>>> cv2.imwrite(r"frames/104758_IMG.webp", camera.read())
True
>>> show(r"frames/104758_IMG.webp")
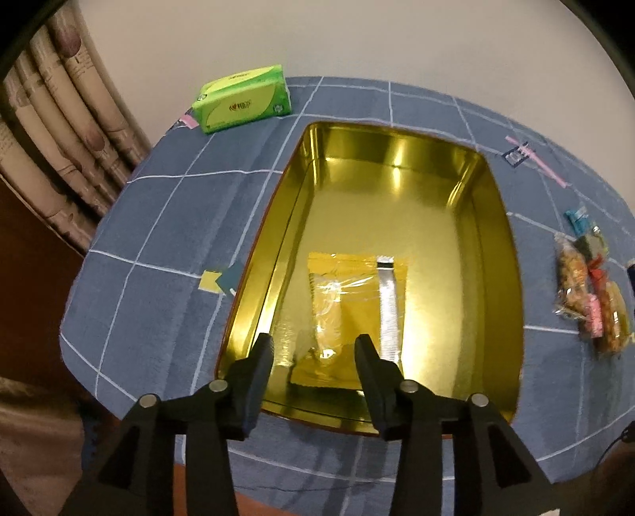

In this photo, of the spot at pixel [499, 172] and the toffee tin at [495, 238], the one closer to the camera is the toffee tin at [495, 238].
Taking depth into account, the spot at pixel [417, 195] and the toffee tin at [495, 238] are 8.7 centimetres apart.
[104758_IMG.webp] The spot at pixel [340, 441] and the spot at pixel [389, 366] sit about 8.6 centimetres from each other.
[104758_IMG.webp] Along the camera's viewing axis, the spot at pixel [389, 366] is 9.0 centimetres out.
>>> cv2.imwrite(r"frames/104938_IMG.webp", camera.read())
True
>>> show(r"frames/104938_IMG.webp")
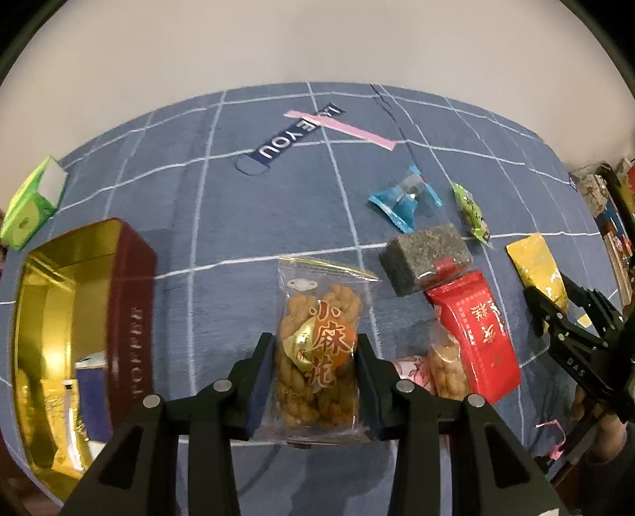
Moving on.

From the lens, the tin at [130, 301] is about 12.5 centimetres away.
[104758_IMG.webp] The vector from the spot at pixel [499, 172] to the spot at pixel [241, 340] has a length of 34.0 centimetres.
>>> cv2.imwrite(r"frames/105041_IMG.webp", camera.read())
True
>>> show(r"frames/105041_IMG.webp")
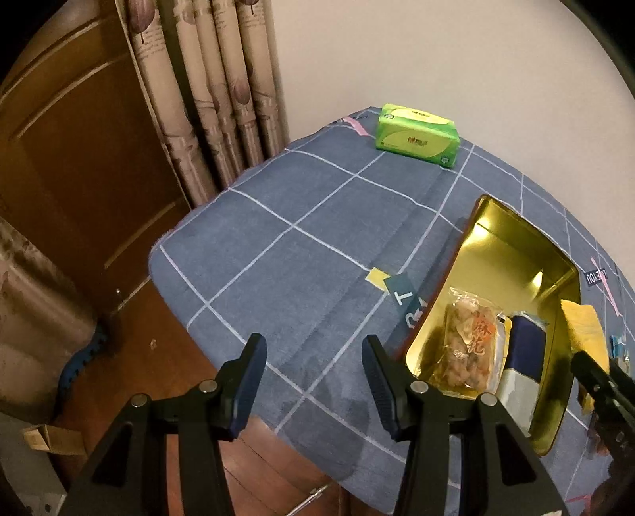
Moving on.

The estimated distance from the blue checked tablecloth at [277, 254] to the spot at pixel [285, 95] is 68.5 centimetres.
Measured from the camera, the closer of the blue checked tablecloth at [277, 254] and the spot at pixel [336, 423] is the spot at pixel [336, 423].
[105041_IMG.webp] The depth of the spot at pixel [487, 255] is 23.4 centimetres.
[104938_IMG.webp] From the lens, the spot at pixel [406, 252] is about 14.8 centimetres away.
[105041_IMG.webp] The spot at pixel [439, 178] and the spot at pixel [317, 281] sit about 25.0 centimetres from each other.
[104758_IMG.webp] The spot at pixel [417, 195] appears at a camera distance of 21.0 centimetres.
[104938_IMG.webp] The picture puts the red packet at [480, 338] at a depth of 14.0 centimetres.
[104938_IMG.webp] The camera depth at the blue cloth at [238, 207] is 18.9 centimetres.
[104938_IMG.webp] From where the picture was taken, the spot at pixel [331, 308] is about 11.1 centimetres away.
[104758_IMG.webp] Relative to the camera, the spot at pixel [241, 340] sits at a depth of 14.0 centimetres.
